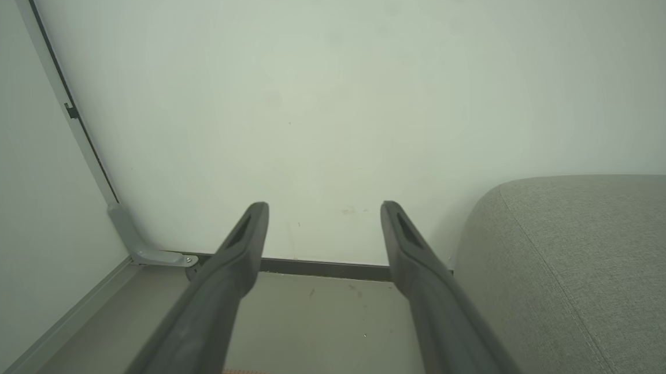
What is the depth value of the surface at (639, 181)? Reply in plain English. It's 40.0 cm away.
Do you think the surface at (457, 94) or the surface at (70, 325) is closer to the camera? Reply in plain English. The surface at (457, 94), I think.
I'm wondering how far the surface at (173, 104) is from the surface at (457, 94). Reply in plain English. Around 57.8 cm.
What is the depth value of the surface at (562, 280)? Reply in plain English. It's 27.9 cm away.
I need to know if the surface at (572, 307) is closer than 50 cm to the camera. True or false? True
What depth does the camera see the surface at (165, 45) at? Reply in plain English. It's about 57.1 cm away.
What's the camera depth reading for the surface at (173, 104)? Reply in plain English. Estimated at 62.4 cm.
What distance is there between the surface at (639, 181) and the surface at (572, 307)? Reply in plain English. It's about 29.9 cm.
